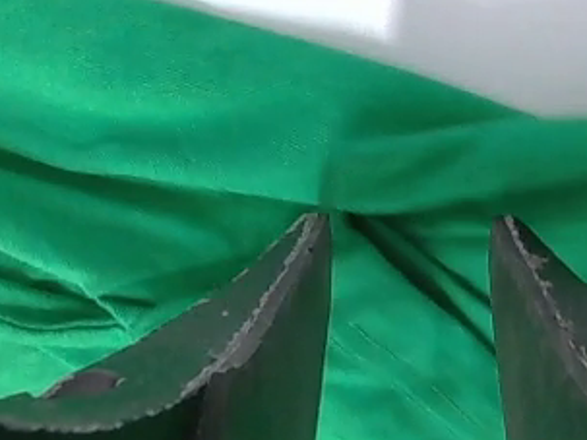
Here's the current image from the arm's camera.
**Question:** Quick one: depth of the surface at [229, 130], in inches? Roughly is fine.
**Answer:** about 6 in

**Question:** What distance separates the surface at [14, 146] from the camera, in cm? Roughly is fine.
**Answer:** about 19 cm

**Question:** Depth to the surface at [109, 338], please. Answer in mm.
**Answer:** about 208 mm

